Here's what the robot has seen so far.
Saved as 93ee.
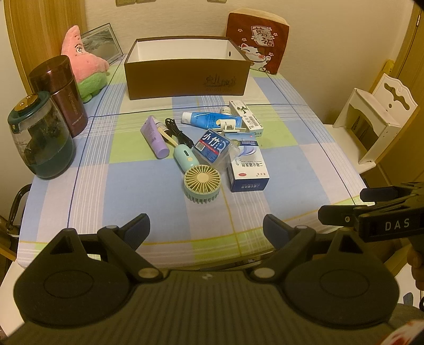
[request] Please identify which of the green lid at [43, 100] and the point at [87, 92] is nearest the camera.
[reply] the green lid at [43, 100]
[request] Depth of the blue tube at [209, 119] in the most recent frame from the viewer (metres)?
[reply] roughly 0.454 m
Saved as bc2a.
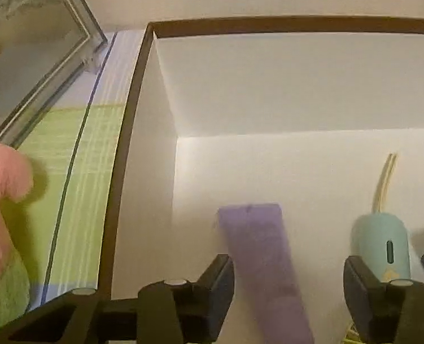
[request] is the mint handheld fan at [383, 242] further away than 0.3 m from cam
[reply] no
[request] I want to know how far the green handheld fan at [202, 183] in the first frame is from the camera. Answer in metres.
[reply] roughly 0.327 m
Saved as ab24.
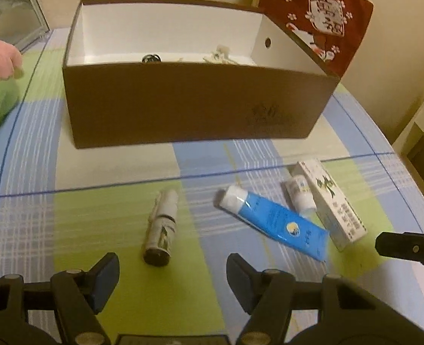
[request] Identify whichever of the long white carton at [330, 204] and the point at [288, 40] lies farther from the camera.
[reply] the point at [288, 40]
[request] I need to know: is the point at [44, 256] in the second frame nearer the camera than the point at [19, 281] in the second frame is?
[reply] no
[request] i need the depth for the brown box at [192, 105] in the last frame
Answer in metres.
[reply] roughly 0.318 m
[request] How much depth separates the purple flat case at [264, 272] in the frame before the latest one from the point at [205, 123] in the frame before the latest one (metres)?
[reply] roughly 0.064 m
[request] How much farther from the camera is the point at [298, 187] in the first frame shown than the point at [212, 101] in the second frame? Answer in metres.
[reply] 0.062 m
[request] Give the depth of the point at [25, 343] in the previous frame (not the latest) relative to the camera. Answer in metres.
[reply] roughly 0.072 m
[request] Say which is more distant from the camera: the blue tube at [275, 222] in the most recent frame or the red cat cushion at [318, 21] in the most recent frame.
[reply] the red cat cushion
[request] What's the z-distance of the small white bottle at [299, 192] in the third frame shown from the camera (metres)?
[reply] roughly 0.327 m
